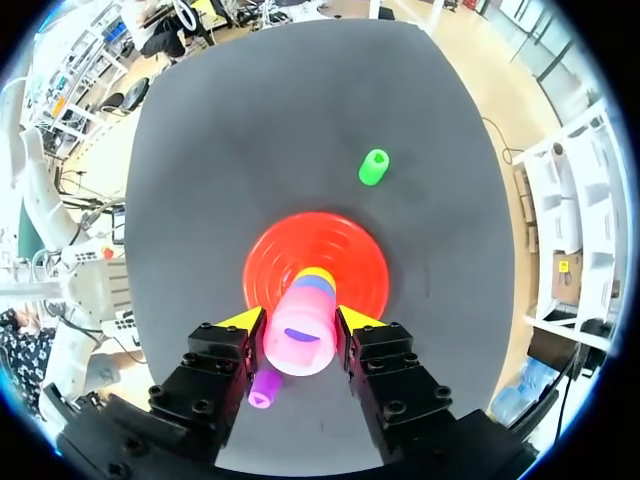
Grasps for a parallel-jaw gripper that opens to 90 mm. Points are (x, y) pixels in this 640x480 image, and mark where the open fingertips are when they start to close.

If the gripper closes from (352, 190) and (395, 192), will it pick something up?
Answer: No

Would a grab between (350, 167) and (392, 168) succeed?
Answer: Yes

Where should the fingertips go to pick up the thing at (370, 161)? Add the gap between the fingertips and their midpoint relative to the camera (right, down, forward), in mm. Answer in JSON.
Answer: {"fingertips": [[354, 162], [390, 179]], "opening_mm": 46, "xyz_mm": [74, -72, 227]}

